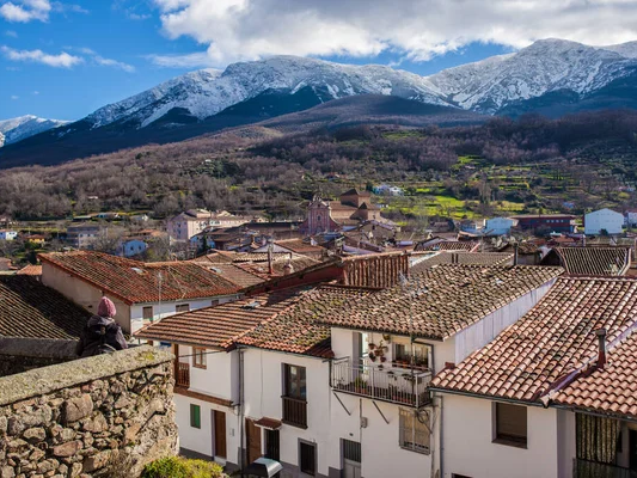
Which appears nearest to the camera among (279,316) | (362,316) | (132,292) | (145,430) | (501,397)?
(145,430)

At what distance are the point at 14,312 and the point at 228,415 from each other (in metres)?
7.92

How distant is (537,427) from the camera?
37.6 ft

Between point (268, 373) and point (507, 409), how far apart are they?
5.79 meters

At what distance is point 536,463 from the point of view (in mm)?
11494

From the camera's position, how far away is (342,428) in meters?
14.4

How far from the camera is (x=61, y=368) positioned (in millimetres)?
4609

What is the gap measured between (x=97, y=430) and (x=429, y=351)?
9209 millimetres

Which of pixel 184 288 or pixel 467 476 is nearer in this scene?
pixel 467 476

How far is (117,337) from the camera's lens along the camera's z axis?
557cm

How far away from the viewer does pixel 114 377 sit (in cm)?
491

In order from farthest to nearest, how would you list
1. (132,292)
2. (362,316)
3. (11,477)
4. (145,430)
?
(132,292) > (362,316) > (145,430) > (11,477)

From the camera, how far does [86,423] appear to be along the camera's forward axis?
185 inches

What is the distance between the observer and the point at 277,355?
15427mm

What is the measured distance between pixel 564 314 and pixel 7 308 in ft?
50.8

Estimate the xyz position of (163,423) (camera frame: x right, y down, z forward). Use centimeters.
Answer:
(-123, 146, 539)

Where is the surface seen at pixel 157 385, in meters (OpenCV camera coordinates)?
(-1.25, 1.14, 5.30)

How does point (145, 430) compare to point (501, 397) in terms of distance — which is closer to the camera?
point (145, 430)

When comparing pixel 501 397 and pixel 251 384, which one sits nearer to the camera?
pixel 501 397

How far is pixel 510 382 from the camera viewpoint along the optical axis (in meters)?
11.7

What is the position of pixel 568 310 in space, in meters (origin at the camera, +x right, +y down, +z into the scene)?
(5.18, 1.48, 14.17)

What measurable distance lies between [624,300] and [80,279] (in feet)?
52.4

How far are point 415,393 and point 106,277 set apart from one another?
13367 mm
